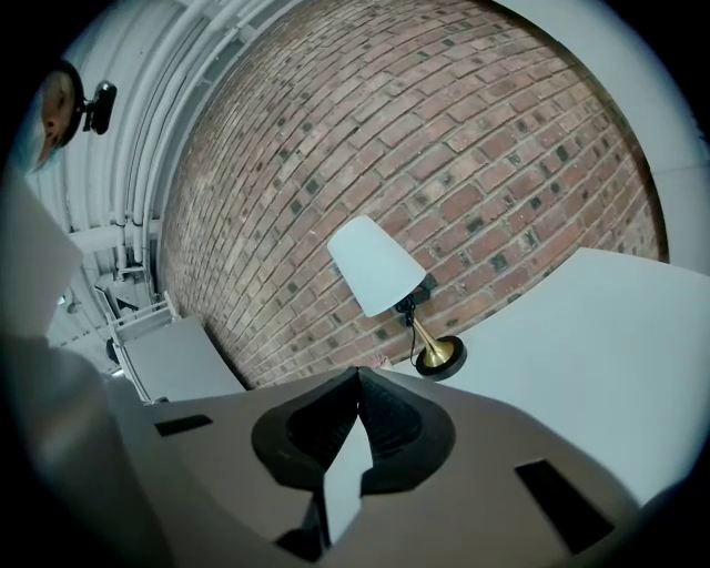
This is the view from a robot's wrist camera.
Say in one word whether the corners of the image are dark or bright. Dark
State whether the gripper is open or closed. The gripper looks closed, with its fingertips meeting.
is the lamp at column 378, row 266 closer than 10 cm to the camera no
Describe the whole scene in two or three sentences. A wide, round fisheye view shows a table lamp with a white shade and a gold and black base standing on a white surface in front of a red brick wall. White pipes run along the ceiling at the left, and part of a person's face is visible near the upper left edge. The gripper's dark fingers and its grey-brown body fill the bottom of the view.
